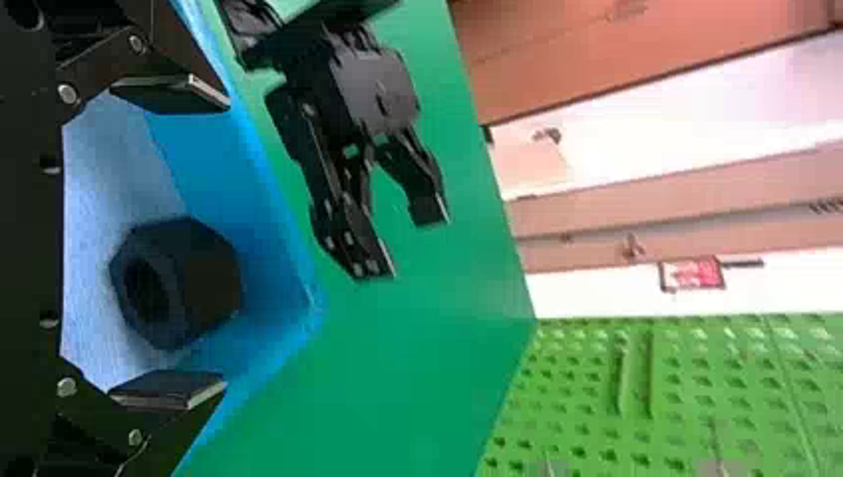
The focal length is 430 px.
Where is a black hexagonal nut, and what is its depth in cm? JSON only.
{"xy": [179, 283], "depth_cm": 31.2}
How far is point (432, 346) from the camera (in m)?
0.714
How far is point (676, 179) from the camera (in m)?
2.153
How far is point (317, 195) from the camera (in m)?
0.225
